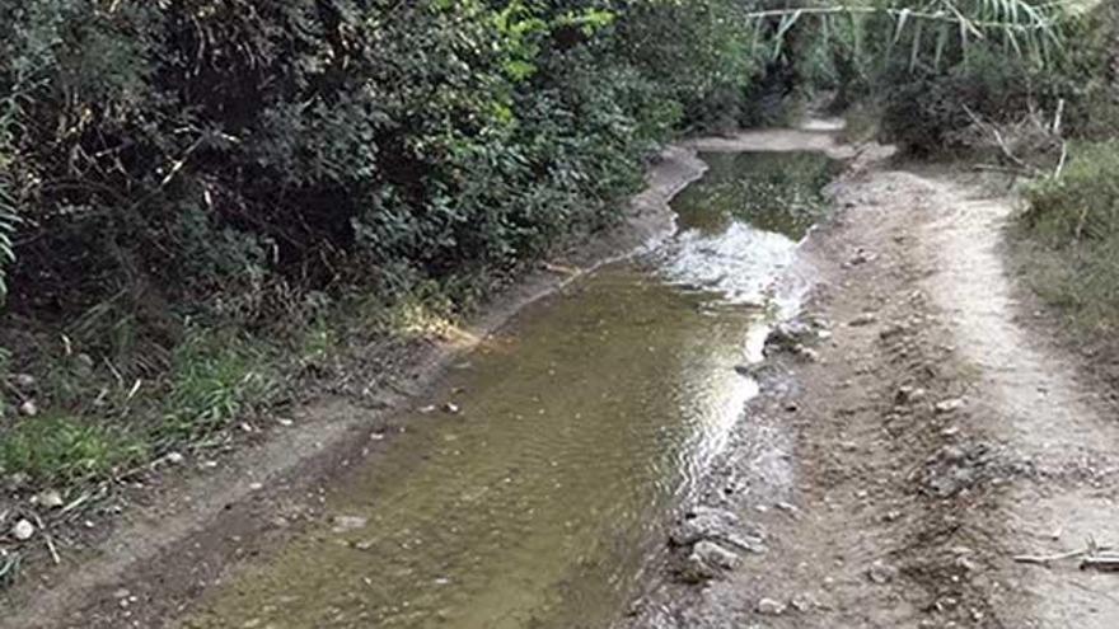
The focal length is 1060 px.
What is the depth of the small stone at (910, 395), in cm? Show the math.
Edge pixels: (893, 396), (927, 391)
Real size ≈ 24.2 cm
Size in pixels = √((927 - 893)² + (396 - 391)²) = 34 px
Depth = focal length · real size / size in pixels = 1060 · 24.2 / 34 = 754.5 cm
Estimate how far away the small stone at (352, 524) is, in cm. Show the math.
Edge pixels: (333, 525), (366, 522)
Real size ≈ 19.2 cm
Size in pixels = √((366 - 333)² + (525 - 522)²) = 33 px
Depth = focal length · real size / size in pixels = 1060 · 19.2 / 33 = 616.7 cm
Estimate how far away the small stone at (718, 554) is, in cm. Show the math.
Edge pixels: (693, 545), (735, 565)
Real size ≈ 24.1 cm
Size in pixels = √((735 - 693)² + (565 - 545)²) = 47 px
Depth = focal length · real size / size in pixels = 1060 · 24.1 / 47 = 543.5 cm
